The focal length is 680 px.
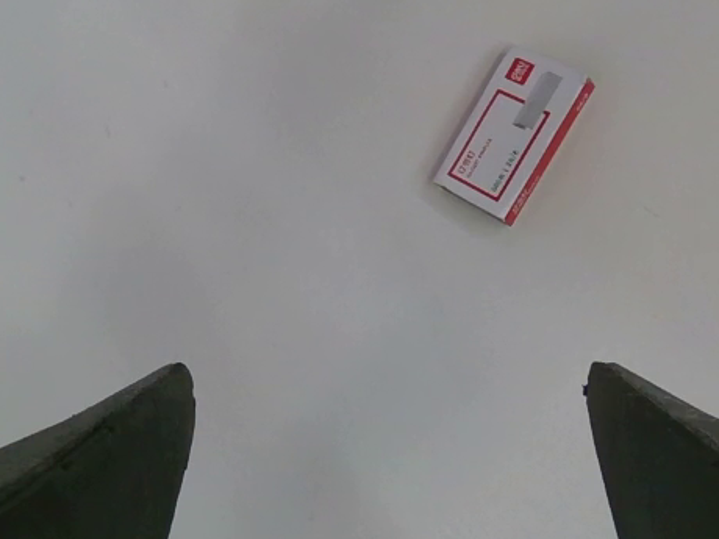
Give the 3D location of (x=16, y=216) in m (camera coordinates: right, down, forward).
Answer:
(-0.209, -0.032, 0.426)

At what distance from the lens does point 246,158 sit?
1.170 feet

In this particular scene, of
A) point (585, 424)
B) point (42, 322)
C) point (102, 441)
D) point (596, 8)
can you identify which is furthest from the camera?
point (42, 322)

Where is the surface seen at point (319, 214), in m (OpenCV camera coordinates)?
(-0.019, -0.026, 0.333)

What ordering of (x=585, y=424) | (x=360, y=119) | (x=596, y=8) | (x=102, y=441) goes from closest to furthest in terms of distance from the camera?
(x=102, y=441) → (x=585, y=424) → (x=596, y=8) → (x=360, y=119)

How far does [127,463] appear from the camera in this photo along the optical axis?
11.3 cm

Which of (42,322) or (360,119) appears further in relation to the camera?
(42,322)

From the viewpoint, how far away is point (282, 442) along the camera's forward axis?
325mm

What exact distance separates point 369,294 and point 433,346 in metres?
0.040

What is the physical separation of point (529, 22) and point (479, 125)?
0.053m

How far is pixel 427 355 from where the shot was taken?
299 mm

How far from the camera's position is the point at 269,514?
32.3 centimetres

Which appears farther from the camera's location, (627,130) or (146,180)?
(146,180)

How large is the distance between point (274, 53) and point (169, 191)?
0.305 ft

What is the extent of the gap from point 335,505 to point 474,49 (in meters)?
0.219

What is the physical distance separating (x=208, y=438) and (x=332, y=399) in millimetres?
73

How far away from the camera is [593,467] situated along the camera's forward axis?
0.262 meters

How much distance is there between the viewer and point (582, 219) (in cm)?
27.8

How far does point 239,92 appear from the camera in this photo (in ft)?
1.195

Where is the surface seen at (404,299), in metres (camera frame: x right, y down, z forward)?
(0.021, 0.014, 0.308)

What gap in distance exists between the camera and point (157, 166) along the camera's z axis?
383mm

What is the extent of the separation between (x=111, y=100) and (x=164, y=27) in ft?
0.172

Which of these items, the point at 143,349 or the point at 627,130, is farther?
the point at 143,349
